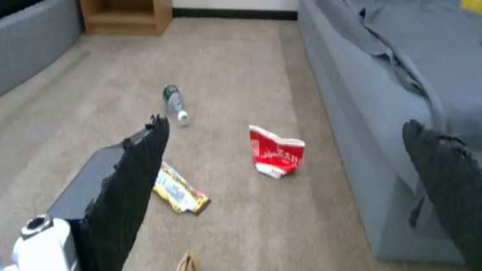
length the red-and-white wrapper please
I need it in millimetres. Roughly is fine.

152

Compute the depth of the red-and-white wrapper in camera coordinates. I need it in millimetres. Roughly is fine.

785

